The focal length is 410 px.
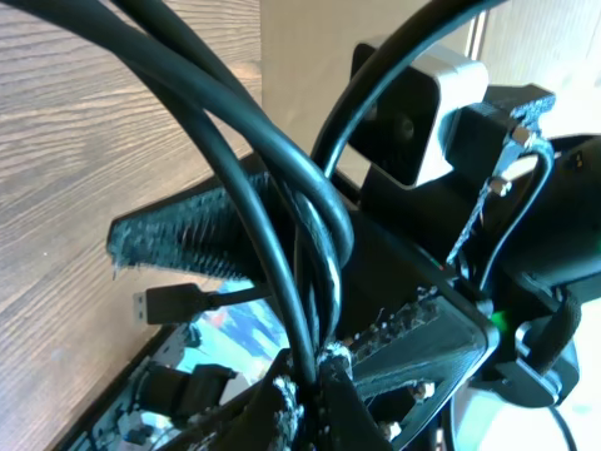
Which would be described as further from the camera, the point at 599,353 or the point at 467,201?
the point at 599,353

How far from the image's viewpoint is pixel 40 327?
43.4 centimetres

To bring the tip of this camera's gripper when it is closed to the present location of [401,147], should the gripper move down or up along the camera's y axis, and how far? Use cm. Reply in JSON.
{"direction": "up", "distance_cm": 6.0}

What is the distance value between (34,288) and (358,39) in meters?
0.724

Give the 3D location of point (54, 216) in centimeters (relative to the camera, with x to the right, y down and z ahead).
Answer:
(-25.7, -1.0, 43.0)

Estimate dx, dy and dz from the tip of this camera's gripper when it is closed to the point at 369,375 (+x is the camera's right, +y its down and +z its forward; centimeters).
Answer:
(1.7, 0.7, 1.4)

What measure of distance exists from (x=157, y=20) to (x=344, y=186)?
0.127m

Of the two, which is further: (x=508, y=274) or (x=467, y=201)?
(x=508, y=274)

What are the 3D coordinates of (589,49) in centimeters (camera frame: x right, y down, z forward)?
(53.2, -32.5, 72.6)

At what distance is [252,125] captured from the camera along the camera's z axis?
0.224 ft

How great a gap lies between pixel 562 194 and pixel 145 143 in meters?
0.508

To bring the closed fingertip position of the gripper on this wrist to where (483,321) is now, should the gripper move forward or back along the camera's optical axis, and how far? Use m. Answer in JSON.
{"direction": "forward", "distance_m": 0.029}

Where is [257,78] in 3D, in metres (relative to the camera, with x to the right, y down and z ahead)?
(-0.092, -0.318, 0.880)

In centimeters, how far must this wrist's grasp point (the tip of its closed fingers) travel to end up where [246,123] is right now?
5.9

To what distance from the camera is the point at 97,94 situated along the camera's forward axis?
1.513 ft

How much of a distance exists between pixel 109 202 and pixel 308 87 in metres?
0.549

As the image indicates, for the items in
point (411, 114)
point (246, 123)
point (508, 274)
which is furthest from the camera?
point (508, 274)

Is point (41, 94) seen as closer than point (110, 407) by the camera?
Yes

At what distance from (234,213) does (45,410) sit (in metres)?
0.439

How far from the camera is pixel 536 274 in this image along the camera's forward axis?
0.202m

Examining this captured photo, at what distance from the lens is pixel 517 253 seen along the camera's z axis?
19.8cm

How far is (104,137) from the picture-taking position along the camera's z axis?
1.579 feet

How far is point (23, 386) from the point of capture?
425 millimetres

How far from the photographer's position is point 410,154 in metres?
0.134

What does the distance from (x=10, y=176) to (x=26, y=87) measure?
8.3 cm

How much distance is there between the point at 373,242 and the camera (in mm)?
151

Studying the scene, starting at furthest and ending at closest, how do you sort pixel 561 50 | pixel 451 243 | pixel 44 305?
pixel 561 50 > pixel 44 305 > pixel 451 243
